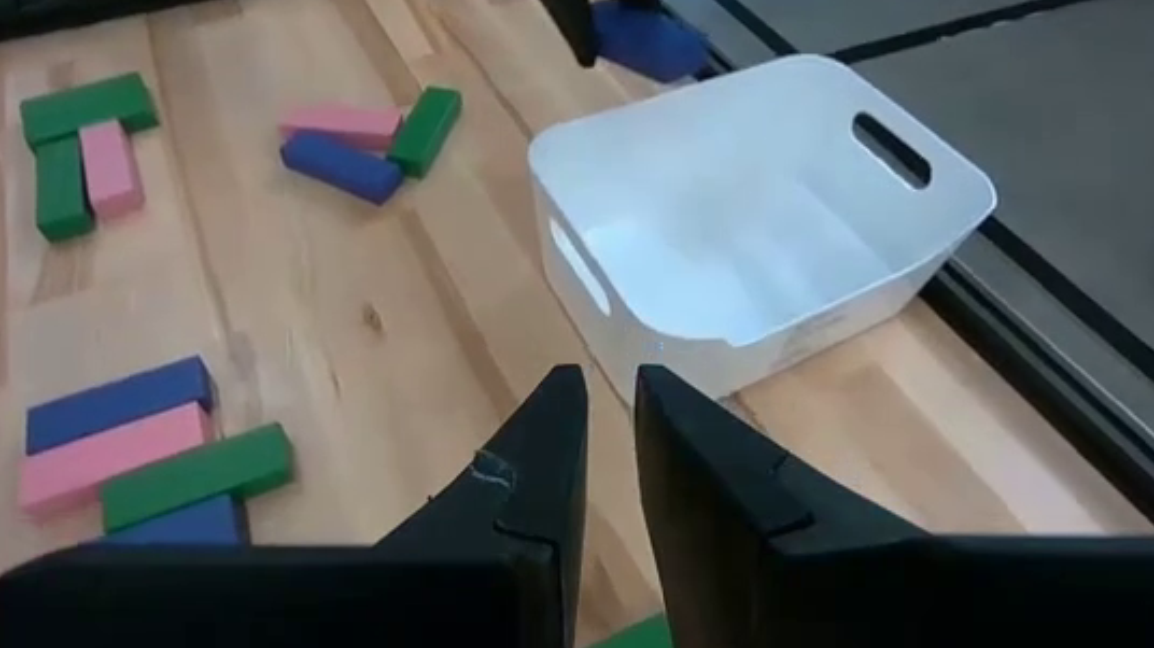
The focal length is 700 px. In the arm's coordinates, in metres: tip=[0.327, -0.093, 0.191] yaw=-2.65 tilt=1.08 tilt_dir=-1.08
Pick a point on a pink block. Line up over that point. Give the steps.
Pink block: at (65, 472)
Where the gripper would land: below the picture
Gap right in the picture: about -0.219 m
Gap up in the picture: about 0.076 m
Picture right, in the arm's axes = (cos(yaw), sin(yaw)) = (cos(-2.65), sin(-2.65)) = (-0.882, -0.472)
Picture up, in the arm's axes = (-sin(yaw), cos(yaw)) = (0.472, -0.882)
Move = gap right * picture right + gap up * picture up = -0.219 * (-0.882, -0.472) + 0.076 * (0.472, -0.882) = (0.229, 0.036) m
Goal = tip + move = (0.327, -0.093) + (0.229, 0.036) = (0.556, -0.057) m
Distance to move = sqrt(0.229^2 + 0.036^2) = 0.232 m
Lined up before the move (within 0.02 m)? 0.232 >= 0.02, so no
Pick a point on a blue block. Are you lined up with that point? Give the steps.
Blue block: at (175, 384)
Where the gripper would land: below the picture
Gap right in the picture: about -0.186 m
Gap up in the picture: about 0.120 m
Picture right, in the arm's axes = (cos(yaw), sin(yaw)) = (cos(-2.65), sin(-2.65)) = (-0.882, -0.472)
Picture up, in the arm's axes = (-sin(yaw), cos(yaw)) = (0.472, -0.882)
Move = gap right * picture right + gap up * picture up = -0.186 * (-0.882, -0.472) + 0.120 * (0.472, -0.882) = (0.221, -0.018) m
Goal = tip + move = (0.327, -0.093) + (0.221, -0.018) = (0.548, -0.111) m
Distance to move = sqrt(0.221^2 + (-0.018)^2) = 0.222 m
Lined up (within 0.02 m)? 0.222 >= 0.02, so no
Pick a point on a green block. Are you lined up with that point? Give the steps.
Green block: at (242, 466)
Where the gripper would land: below the picture
Gap right in the picture: about -0.145 m
Gap up in the picture: about 0.080 m
Picture right, in the arm's axes = (cos(yaw), sin(yaw)) = (cos(-2.65), sin(-2.65)) = (-0.882, -0.472)
Picture up, in the arm's axes = (-sin(yaw), cos(yaw)) = (0.472, -0.882)
Move = gap right * picture right + gap up * picture up = -0.145 * (-0.882, -0.472) + 0.080 * (0.472, -0.882) = (0.166, -0.002) m
Goal = tip + move = (0.327, -0.093) + (0.166, -0.002) = (0.493, -0.095) m
Distance to move = sqrt(0.166^2 + (-0.002)^2) = 0.166 m
Lined up (within 0.02 m)? 0.166 >= 0.02, so no
